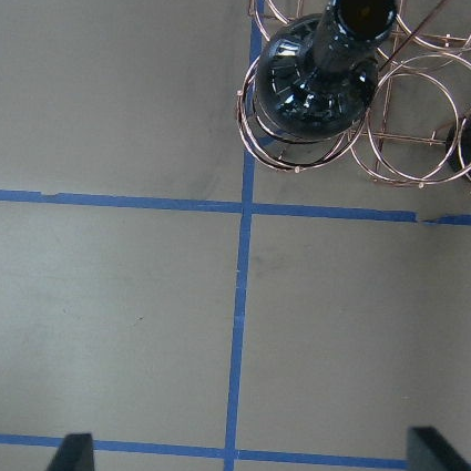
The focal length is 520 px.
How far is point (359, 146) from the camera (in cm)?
46.1
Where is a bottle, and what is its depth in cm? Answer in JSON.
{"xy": [318, 67], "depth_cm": 25.6}
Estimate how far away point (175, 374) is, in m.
0.493
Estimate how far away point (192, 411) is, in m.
0.497
